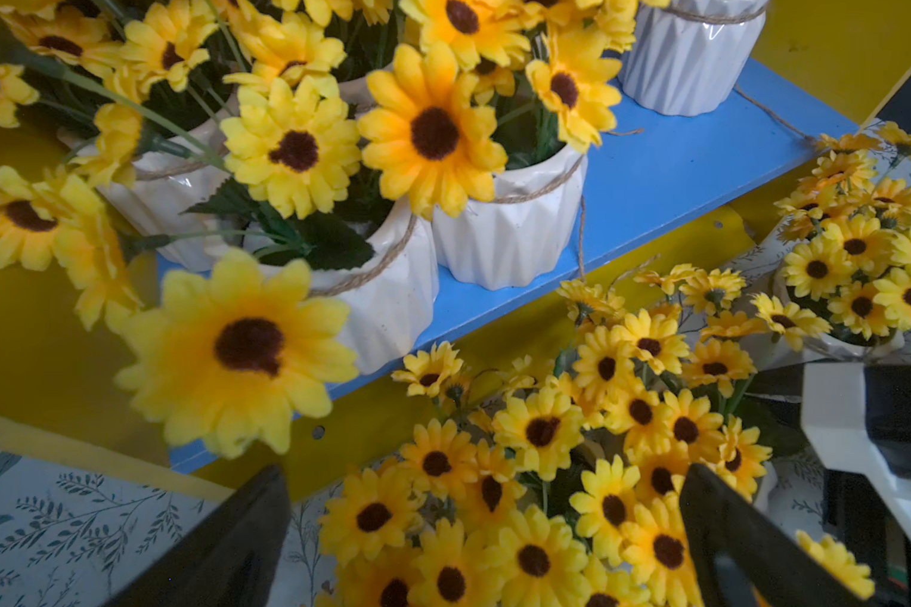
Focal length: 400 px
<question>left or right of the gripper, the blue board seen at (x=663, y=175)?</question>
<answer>Right for the blue board seen at (x=663, y=175).</answer>
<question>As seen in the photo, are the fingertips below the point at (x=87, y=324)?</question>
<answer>Yes.</answer>
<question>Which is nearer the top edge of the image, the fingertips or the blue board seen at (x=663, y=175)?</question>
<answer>The blue board seen at (x=663, y=175) is nearer the top of the image than the fingertips.</answer>
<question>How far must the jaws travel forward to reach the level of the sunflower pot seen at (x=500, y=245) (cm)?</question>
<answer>That'd be 11 centimeters.</answer>
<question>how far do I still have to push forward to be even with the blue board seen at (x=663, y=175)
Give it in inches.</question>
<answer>Approximately 8 inches.</answer>
